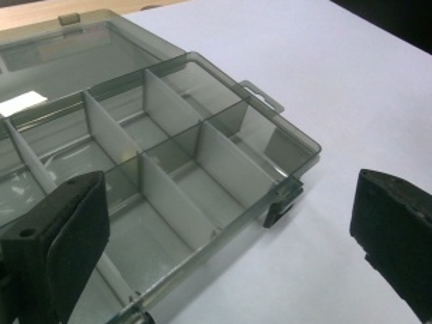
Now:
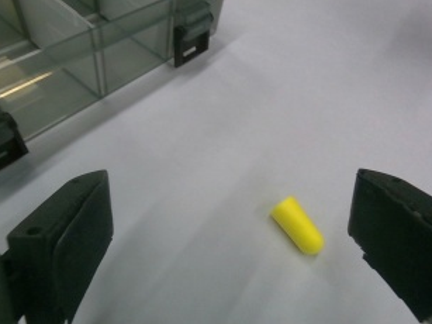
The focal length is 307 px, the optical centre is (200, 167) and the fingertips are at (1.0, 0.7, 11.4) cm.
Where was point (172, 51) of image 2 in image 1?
[264, 217]
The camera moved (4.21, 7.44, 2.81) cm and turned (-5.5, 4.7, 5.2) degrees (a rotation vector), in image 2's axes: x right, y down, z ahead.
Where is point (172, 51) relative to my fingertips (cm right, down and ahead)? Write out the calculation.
In image 1: (264, 217)
Lens distortion: small
Without the rotation = (264, 217) rotated by (5.5, -4.7, -5.2) degrees = (240, 182)
Disparity in y = 182 - 51 = 131 px
Pixels from centre = 182 - 167 = 15 px
Depth = (focal length * move down - pixels from centre * move ahead) / disparity = (307 * 7.44 - 15 * 2.81) / 131 = (2284.08 - 42.15) / 131 = 2241.93 / 131 = 17.1 cm
Right of the camera = (x - centre x) * depth / focal length = (172 - 200) * 17.1 / 307 = -1.6 cm
Down from the camera = (y - centre y) * depth / focal length = (51 - 167) * 17.1 / 307 = -6.5 cm
From the fingertips = (right, down, depth) - fingertips = (-1.6, -6.5, 17.1) - (1.0, 0.7, 11.4) = (-2.6, -7.2, 5.7) cm
Would the fingertips close on that exact spot? no
